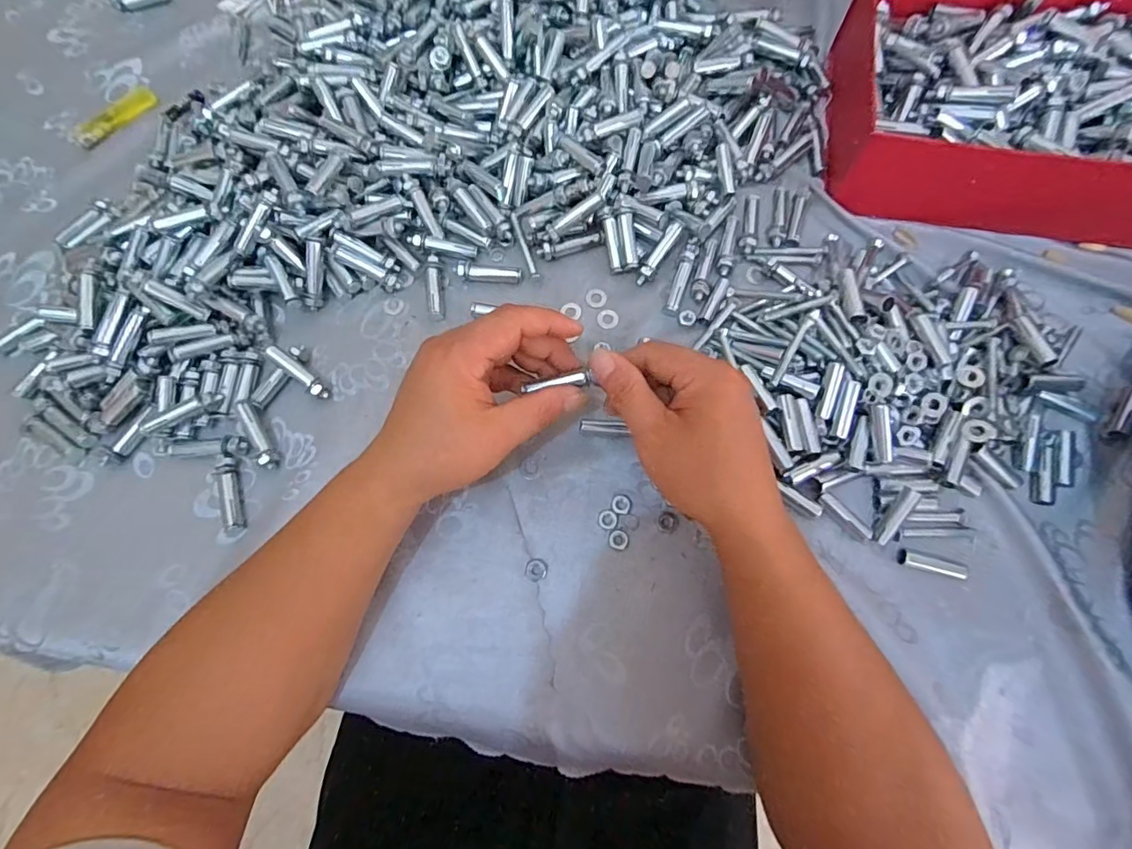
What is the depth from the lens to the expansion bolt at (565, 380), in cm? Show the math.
Edges: (520, 389), (591, 377)
Physical size across the view ≈ 4.4 cm
Apparent size = sqrt((591 - 520)^2 + (389 - 377)^2) = 72 px
Focal length ≈ 520 px
Distance from the camera = focal length * physical size / apparent size = 520 * 4.4 / 72 = 31.8 cm
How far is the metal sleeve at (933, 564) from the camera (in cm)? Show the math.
Edges: (897, 555), (968, 574)
Physical size across the view ≈ 4.8 cm
Apparent size = sqrt((968 - 897)^2 + (574 - 555)^2) = 73 px
Distance from the camera = focal length * physical size / apparent size = 520 * 4.8 / 73 = 34.2 cm
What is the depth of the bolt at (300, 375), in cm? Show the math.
Edges: (273, 345), (321, 399)
Physical size across the view ≈ 5.3 cm
Apparent size = sqrt((321 - 273)^2 + (399 - 345)^2) = 72 px
Distance from the camera = focal length * physical size / apparent size = 520 * 5.3 / 72 = 38.3 cm
